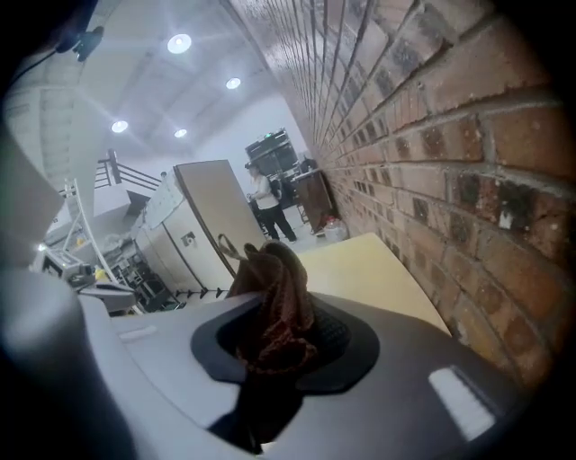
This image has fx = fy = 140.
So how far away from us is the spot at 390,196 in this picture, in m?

0.316 metres

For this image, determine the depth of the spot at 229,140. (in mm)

4664 millimetres

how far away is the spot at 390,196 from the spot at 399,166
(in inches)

4.3 inches

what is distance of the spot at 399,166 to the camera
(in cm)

22.6 centimetres

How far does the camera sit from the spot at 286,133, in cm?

461.1 centimetres

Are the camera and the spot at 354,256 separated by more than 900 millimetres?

no

